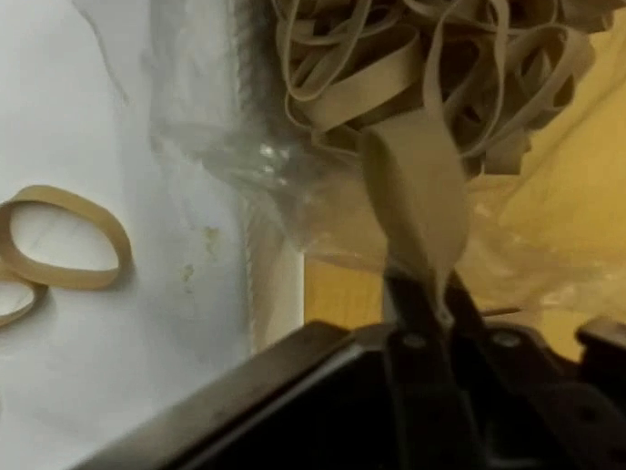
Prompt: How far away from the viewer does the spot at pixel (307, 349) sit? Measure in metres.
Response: ~0.124 metres

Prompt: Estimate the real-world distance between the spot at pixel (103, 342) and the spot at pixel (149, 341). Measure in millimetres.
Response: ~19 millimetres

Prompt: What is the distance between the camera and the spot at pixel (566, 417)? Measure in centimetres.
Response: ~9.6 centimetres

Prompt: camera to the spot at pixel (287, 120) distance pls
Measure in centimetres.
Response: ~22.2 centimetres

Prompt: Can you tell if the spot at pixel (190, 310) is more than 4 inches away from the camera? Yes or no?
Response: Yes

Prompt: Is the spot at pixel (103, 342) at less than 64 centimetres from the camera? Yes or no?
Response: Yes

